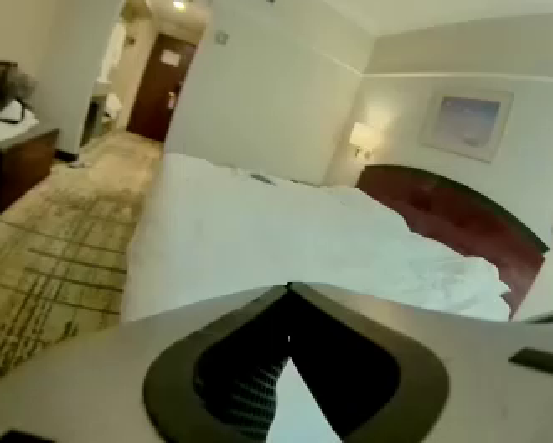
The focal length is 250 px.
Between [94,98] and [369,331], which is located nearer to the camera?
[369,331]

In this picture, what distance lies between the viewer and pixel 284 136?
9.916 ft

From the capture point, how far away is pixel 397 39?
2.465 meters

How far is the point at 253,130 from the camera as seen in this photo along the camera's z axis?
2841 millimetres

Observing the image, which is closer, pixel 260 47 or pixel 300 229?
pixel 300 229

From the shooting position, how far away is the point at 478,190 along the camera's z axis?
5.516ft

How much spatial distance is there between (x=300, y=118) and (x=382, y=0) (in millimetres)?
1719

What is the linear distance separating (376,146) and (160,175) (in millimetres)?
2337

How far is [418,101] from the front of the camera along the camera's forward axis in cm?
223.4

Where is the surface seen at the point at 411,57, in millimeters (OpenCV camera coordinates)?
(1589, -1822, 2295)

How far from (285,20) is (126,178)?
2.573m

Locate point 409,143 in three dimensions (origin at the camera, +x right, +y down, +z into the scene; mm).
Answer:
(1379, -752, 2325)

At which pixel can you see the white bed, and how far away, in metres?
[279, 227], 1.382 metres

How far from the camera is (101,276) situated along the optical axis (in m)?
1.342

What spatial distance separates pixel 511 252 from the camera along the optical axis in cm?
143.1

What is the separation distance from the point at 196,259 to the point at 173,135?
2.136 m

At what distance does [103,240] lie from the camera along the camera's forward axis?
1597 millimetres

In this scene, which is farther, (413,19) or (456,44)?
(413,19)
